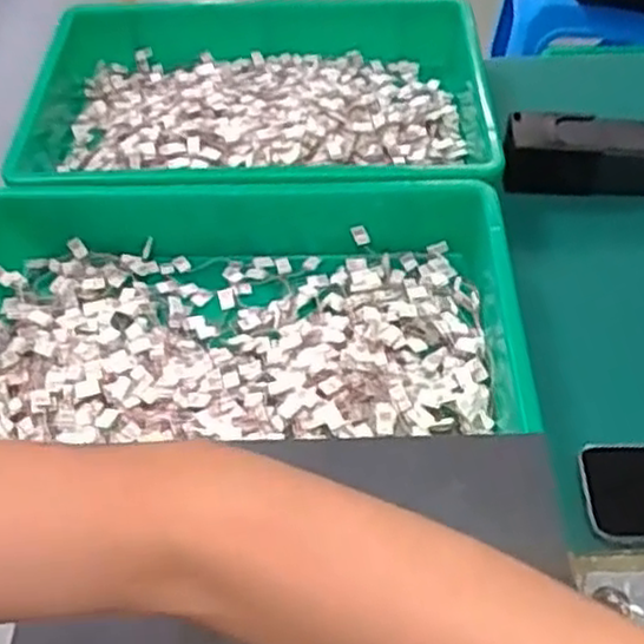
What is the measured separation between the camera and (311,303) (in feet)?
2.335

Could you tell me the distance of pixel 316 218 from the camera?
28.42 inches

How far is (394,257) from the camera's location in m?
0.743

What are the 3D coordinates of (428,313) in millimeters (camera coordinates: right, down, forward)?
(88, -7, 695)

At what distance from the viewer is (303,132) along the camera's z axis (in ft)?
2.596

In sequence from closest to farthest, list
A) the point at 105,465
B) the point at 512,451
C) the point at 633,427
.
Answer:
1. the point at 105,465
2. the point at 512,451
3. the point at 633,427

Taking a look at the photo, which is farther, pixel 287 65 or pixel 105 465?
pixel 287 65

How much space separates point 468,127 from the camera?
0.841m

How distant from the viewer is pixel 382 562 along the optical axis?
0.292 m

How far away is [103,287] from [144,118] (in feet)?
0.672

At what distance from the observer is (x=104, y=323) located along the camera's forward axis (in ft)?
2.265

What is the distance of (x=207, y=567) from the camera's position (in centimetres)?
29.7

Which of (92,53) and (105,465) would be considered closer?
(105,465)

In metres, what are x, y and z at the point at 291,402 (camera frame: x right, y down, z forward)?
(-0.022, 0.060, 0.620)

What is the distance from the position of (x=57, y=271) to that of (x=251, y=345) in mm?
195

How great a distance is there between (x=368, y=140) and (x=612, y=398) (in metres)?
0.346

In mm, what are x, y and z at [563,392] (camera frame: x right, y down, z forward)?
(186, 54, 649)

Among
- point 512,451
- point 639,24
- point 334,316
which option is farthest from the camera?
point 639,24

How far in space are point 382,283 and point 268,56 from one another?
34.3 centimetres

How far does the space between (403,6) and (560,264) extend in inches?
12.98

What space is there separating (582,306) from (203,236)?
330mm

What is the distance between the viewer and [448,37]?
2.999 ft

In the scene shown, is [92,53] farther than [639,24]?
No
